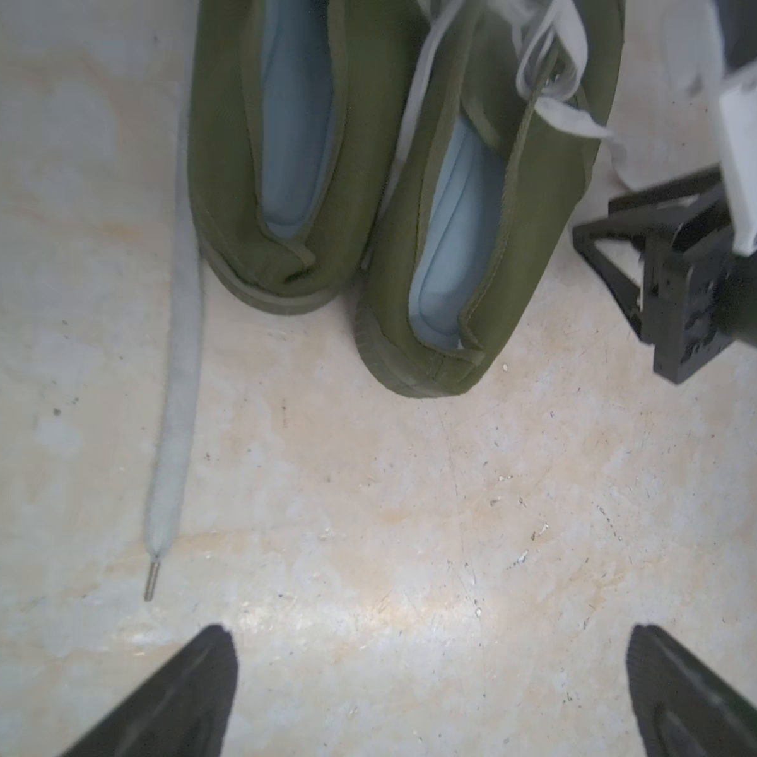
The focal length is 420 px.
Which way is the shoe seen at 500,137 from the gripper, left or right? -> From what I can see, right.
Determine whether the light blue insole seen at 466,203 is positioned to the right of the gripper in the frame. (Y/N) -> Y
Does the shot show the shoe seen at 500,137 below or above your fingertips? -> The shoe seen at 500,137 appears above the fingertips in the shot.
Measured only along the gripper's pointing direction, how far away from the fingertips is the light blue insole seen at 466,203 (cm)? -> Approximately 14.9cm.
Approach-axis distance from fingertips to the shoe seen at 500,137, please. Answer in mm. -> The shoe seen at 500,137: 152mm.
